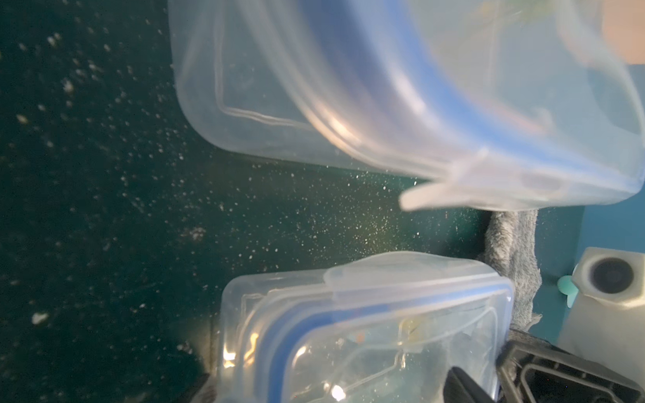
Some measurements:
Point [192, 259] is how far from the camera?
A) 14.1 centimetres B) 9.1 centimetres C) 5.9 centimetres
B)

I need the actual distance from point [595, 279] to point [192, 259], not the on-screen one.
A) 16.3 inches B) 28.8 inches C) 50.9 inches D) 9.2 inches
D)

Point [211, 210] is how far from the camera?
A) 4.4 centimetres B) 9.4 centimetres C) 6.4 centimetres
B)

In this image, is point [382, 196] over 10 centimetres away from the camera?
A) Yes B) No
A)

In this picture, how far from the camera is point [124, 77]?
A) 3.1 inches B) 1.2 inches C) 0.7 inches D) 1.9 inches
A)

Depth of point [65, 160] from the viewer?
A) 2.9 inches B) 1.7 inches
A)

